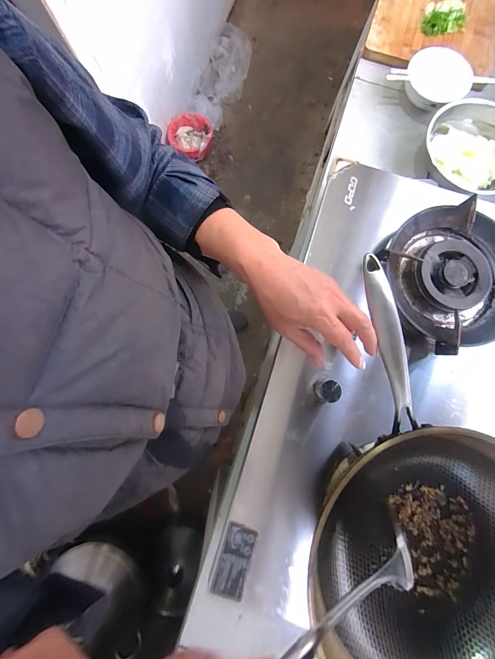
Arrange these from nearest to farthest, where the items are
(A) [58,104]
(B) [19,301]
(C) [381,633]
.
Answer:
(B) [19,301], (A) [58,104], (C) [381,633]

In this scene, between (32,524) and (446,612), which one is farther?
(446,612)

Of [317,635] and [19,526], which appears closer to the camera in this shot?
[19,526]

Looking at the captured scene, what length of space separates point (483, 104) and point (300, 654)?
34.48 inches

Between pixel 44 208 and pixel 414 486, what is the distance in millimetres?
540

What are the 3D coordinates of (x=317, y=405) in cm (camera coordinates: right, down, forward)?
(11.4, 11.3, 54.6)

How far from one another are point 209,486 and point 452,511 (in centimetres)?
106.2

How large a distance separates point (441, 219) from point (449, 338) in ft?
0.679

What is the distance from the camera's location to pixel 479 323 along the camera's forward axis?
53.5 cm

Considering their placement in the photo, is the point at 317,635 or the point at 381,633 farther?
the point at 381,633

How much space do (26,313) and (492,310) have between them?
650mm

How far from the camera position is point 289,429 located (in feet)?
1.790

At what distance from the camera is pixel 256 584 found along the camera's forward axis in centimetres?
53.0

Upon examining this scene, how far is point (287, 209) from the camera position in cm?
133.1

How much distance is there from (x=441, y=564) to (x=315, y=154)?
4.904 ft

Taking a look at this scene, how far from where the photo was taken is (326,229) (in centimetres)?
56.7

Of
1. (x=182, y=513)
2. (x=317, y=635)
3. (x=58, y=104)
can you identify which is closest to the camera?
(x=58, y=104)

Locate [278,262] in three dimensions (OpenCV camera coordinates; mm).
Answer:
(34, -80, 340)

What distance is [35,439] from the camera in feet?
0.596

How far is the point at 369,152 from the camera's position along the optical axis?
2.130 ft

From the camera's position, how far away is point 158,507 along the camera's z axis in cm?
136.1

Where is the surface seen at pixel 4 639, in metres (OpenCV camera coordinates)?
(-0.192, 0.237, 0.297)

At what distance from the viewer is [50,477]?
0.202 metres
